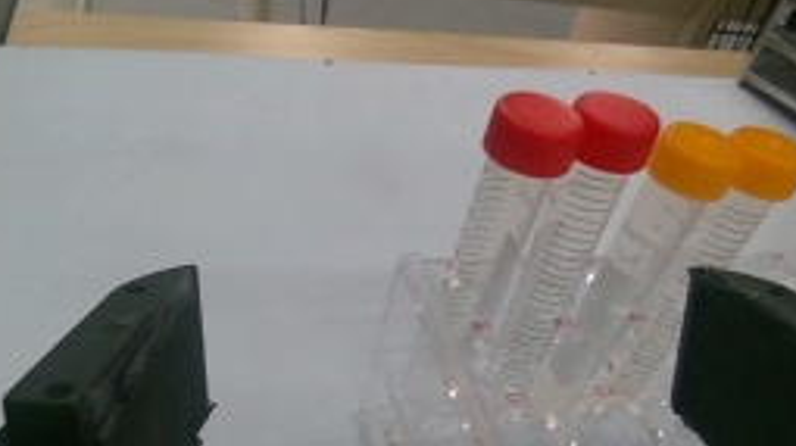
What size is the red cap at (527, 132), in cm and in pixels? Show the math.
True span: about 2.0 cm
Opposite edges: (490, 120), (576, 148)
Span in the image = sqrt((576 - 490)^2 + (148 - 120)^2) = 90 px
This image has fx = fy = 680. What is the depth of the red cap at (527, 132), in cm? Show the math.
Depth = focal length * true span / span in the image = 680 * 2.0 / 90 = 15.1 cm
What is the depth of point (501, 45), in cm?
56.2
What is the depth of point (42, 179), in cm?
30.4
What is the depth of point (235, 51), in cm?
47.1
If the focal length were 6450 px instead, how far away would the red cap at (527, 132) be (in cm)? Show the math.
Depth = focal length * true span / span in the image = 6450 * 2.0 / 90 = 143.3 cm
